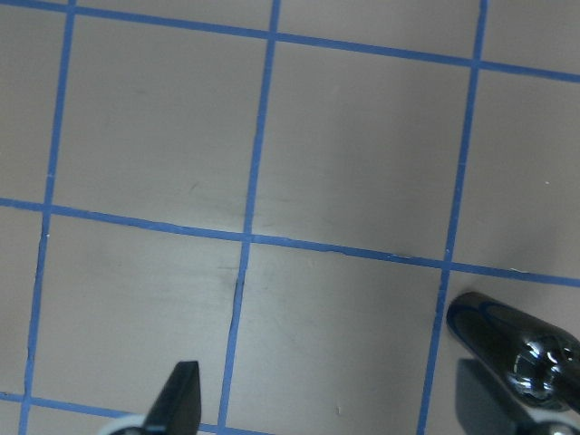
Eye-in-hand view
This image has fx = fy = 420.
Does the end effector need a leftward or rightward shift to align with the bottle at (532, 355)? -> right
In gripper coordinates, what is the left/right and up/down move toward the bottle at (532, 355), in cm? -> 18.5 to the right; 7.4 down
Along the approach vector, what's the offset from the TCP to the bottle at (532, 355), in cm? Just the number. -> 17.6
